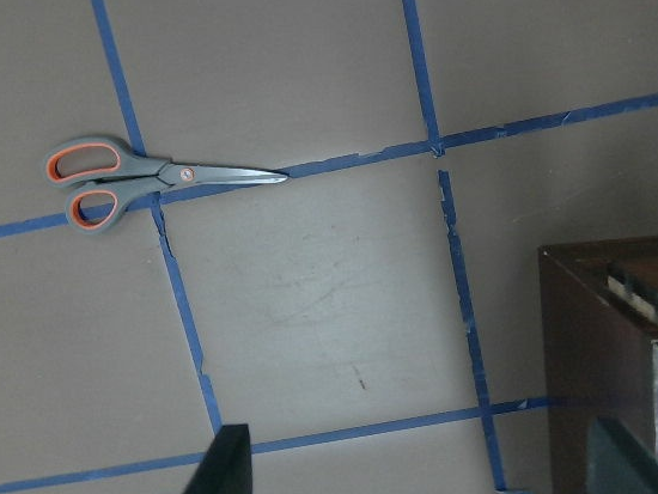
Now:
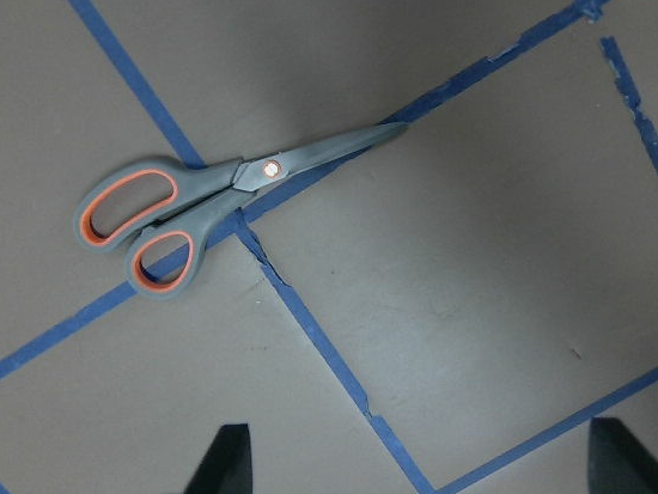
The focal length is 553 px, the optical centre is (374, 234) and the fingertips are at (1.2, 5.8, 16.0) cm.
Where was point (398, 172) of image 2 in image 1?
[274, 208]
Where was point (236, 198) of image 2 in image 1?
[156, 184]
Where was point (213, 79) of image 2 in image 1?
[170, 101]
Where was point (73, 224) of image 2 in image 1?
[43, 160]
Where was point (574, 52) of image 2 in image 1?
[418, 172]
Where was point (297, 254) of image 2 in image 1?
[187, 238]
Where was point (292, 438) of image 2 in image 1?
[140, 367]
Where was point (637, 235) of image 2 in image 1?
[429, 314]
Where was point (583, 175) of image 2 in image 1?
[402, 258]
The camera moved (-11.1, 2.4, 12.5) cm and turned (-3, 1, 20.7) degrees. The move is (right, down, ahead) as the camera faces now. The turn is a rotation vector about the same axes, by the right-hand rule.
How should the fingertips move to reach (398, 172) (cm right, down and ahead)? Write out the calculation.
In image 1: (274, 208)
Lens distortion: small
Corrected for the turn = (274, 208) rotated by (3, -1, -20.7) degrees = (256, 218)
Disparity in x = 256 − 398 = -142 px
Pixels from centre = 256 − 374 = -118 px
Depth = (focal length × move right − pixels from centre × move ahead) / disparity = (553 × (-11.1) − (-118) × 12.5) / (-142) = (-6138.3 − (-1475)) / (-142) = -4663.3 / (-142) = 32.8 cm
Right of the camera = (x − centre x) × depth / focal length = (398 − 374) × 32.8 / 553 = 1.4 cm
Down from the camera = (y − centre y) × depth / focal length = (172 − 234) × 32.8 / 553 = -3.7 cm
Offset = (right, down, depth) − fingertips = (1.4, -3.7, 32.8) − (1.2, 5.8, 16.0) = (0.2, -9.5, 16.8) cm
Between the fingers? no
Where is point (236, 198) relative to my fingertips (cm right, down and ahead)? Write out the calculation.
In image 1: (156, 184)
Lens distortion: small
Corrected for the turn = (156, 184) rotated by (3, -1, -20.7) degrees = (136, 238)
Disparity in x = 136 − 236 = -100 px
Pixels from centre = 136 − 374 = -238 px
Depth = (focal length × move right − pixels from centre × move ahead) / disparity = (553 × (-11.1) − (-238) × 12.5) / (-100) = (-6138.3 − (-2975)) / (-100) = -3163.3 / (-100) = 31.6 cm
Right of the camera = (x − centre x) × depth / focal length = (236 − 374) × 31.6 / 553 = -7.9 cm
Down from the camera = (y − centre y) × depth / focal length = (198 − 234) × 31.6 / 553 = -2.1 cm
Offset = (right, down, depth) − fingertips = (-7.9, -2.1, 31.6) − (1.2, 5.8, 16.0) = (-9.1, -7.9, 15.6) cm
Between the fingers? no
